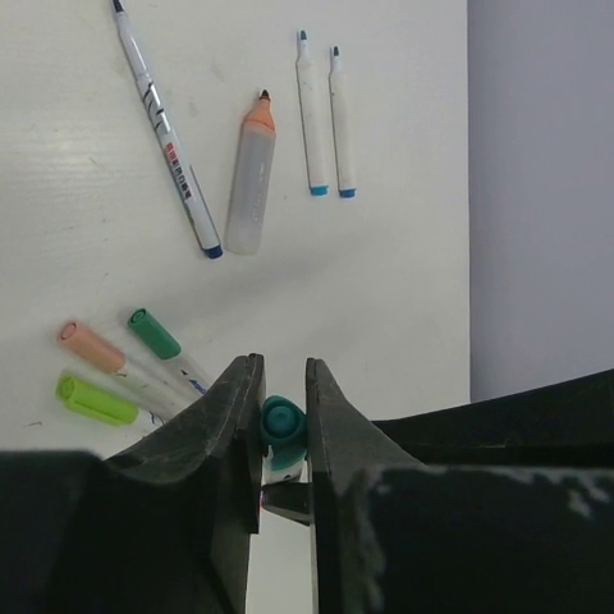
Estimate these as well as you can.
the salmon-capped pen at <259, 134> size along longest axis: 104 mm
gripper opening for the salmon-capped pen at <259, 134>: 20 mm
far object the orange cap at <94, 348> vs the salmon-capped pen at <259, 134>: The salmon-capped pen
